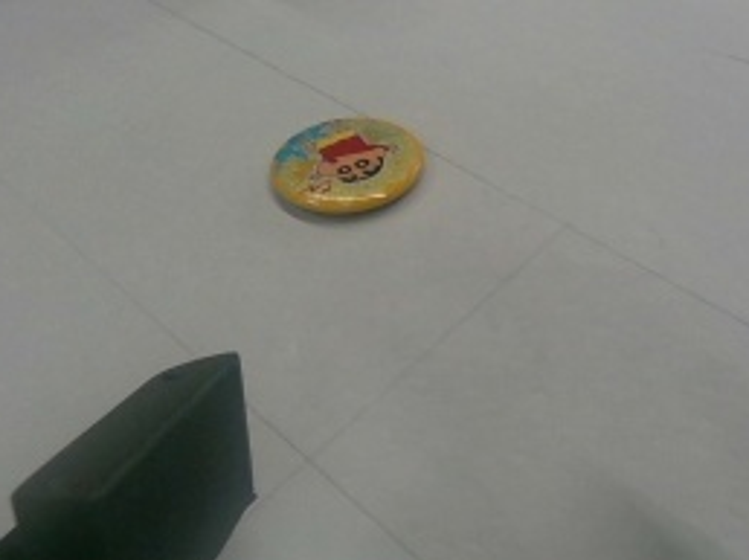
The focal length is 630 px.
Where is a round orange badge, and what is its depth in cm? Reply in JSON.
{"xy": [346, 166], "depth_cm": 17.7}
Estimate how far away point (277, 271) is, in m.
0.165
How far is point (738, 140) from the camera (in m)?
0.195
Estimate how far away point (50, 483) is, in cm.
6.1
